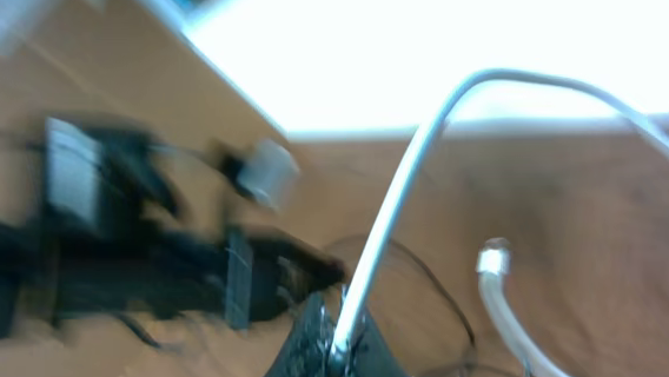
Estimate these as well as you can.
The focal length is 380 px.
[request] In three-dimensional space, how far apart are the surface at 99,337 and the surface at 597,269?
Options: 184 cm | 94 cm
[reply] 94 cm
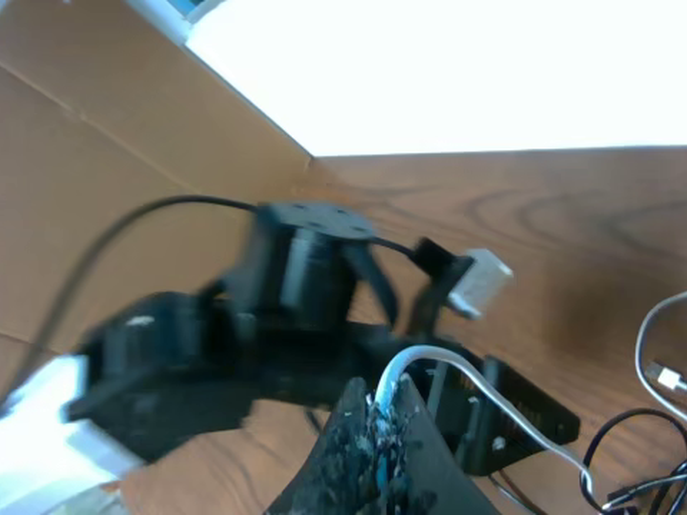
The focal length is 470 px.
[request] In three-dimensional space, how far apart are the surface at 148,77 and the surface at 614,365?
Options: 88 cm | 159 cm
[reply] 88 cm
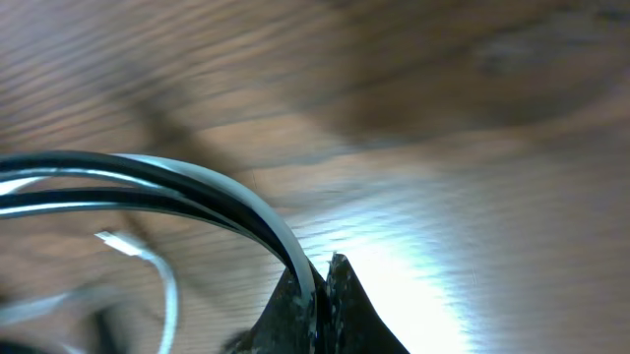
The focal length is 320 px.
[request] In three-dimensional space, how far apart are the surface at 549,260 and the surface at 371,203?
Options: 3 cm | 5 cm | 8 cm | 14 cm
[reply] 8 cm
